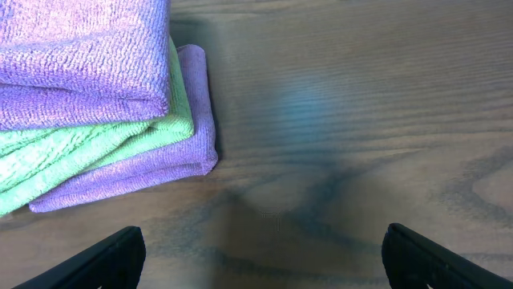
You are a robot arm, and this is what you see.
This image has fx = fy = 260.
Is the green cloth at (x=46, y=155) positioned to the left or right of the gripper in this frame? left
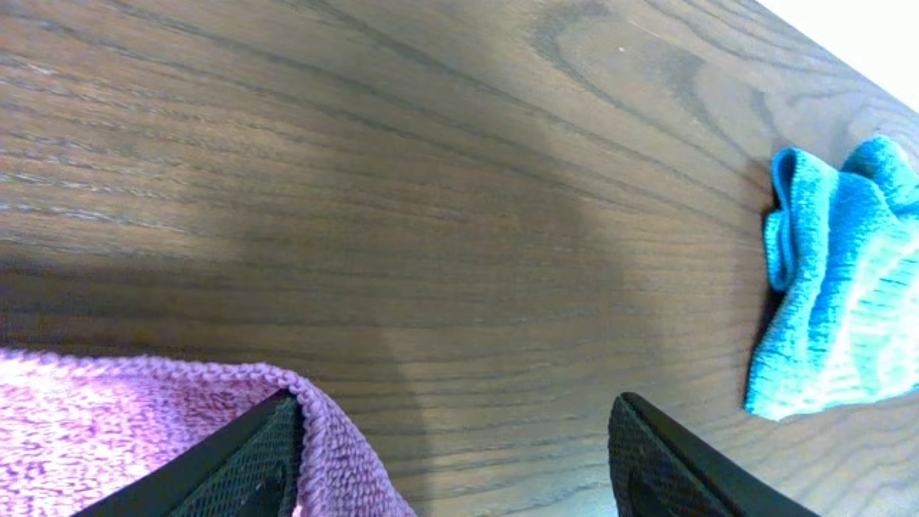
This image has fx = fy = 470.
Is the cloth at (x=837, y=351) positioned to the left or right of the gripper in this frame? right
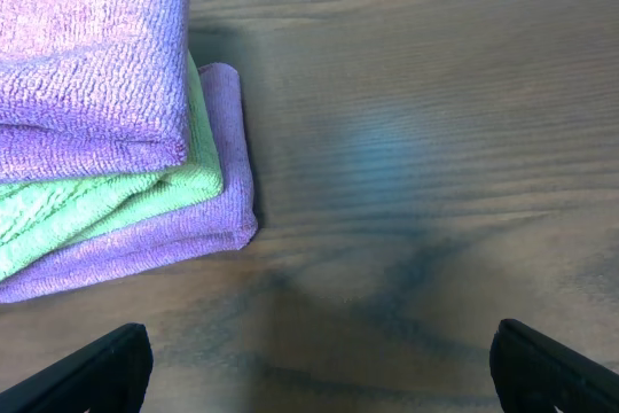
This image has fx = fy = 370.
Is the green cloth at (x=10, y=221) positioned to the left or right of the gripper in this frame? left
